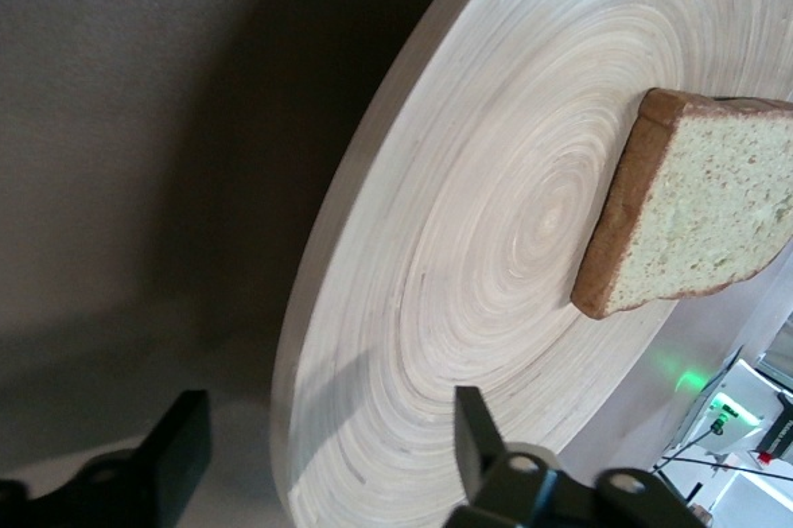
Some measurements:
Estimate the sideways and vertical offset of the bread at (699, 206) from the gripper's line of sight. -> 17.3 cm right / 5.6 cm up
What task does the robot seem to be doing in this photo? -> Picking up or placing bread
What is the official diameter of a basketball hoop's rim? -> 18 inches (about 46 cm)
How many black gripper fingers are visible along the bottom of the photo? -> Two black gripper fingers are visible.
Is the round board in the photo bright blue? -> No, the round board is a pale wood colour.
